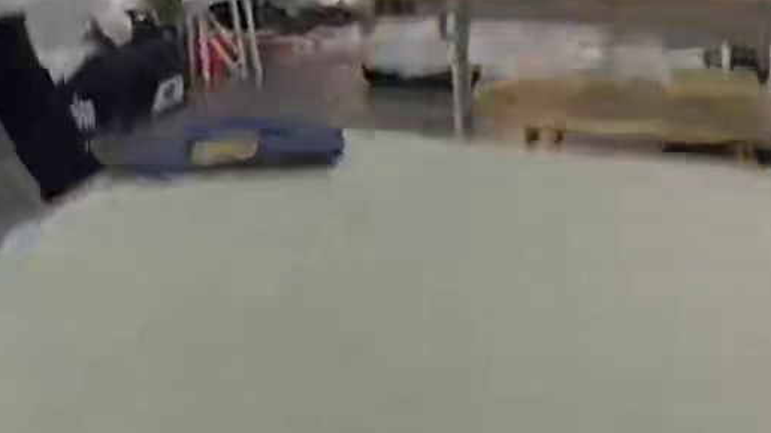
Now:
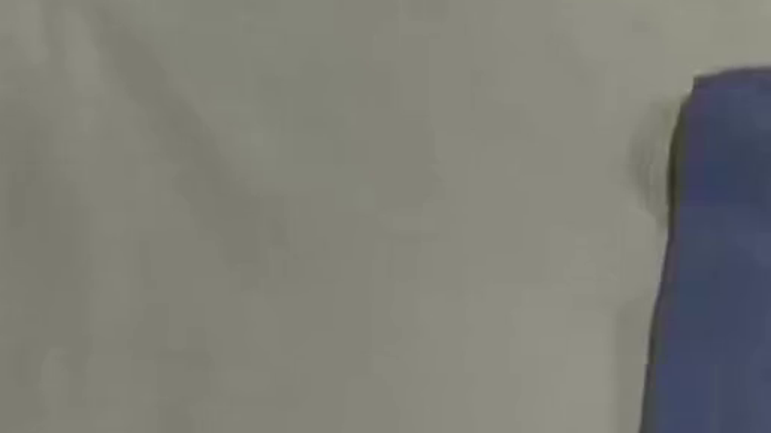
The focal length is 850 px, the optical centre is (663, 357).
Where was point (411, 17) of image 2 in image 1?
[508, 427]
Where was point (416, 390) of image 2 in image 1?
out of view
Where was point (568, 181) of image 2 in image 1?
out of view
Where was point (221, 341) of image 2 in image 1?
out of view
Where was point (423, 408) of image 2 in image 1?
out of view
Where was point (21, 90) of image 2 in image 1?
out of view
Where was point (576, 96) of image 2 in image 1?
out of view
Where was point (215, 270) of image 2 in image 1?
out of view
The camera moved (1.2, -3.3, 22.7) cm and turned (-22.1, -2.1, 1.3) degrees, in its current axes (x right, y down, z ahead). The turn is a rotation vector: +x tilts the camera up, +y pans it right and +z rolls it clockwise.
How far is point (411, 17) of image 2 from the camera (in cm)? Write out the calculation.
Same point in image 1: (508, 427)
Lens distortion: too large to triangulate
Depth ~ 29.0 cm
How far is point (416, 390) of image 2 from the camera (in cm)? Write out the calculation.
Same point in image 1: out of view, so can't triangulate
Depth ~ 19.5 cm
